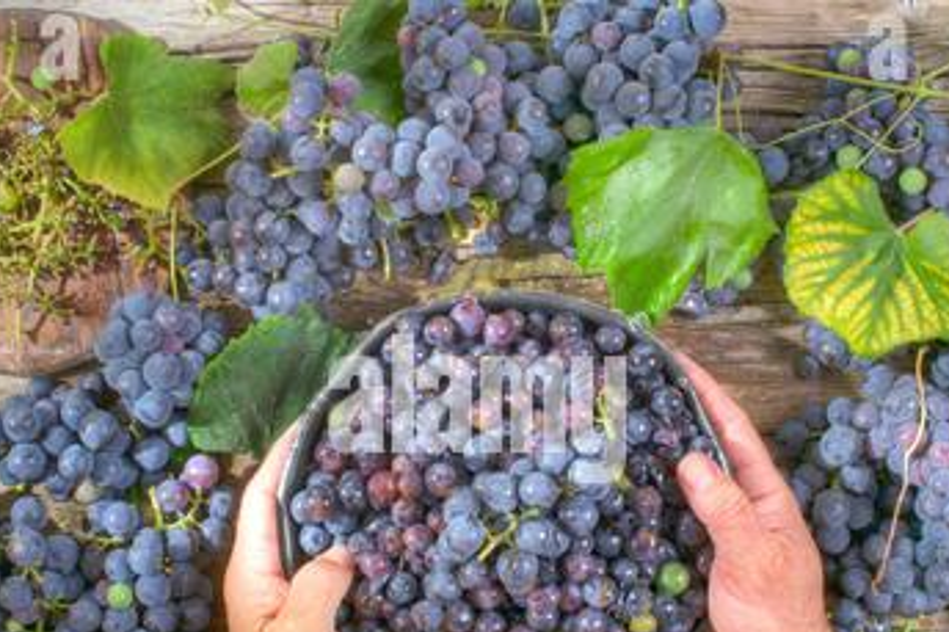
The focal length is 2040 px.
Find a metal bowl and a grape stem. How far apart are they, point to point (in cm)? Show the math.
Metal bowl: at (335, 396), depth: about 111.1 cm
Grape stem: at (906, 470), depth: about 113.7 cm
Offset across the image: about 32.0 cm
Depth offset = 113.7 - 111.1 = 2.6 cm
Total distance = sqrt(offset across the image^2 + depth offset^2) = sqrt(32.0^2 + 2.6^2) = 32.1 cm
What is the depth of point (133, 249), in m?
1.187
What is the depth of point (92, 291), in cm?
120.1
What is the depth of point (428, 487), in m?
1.081
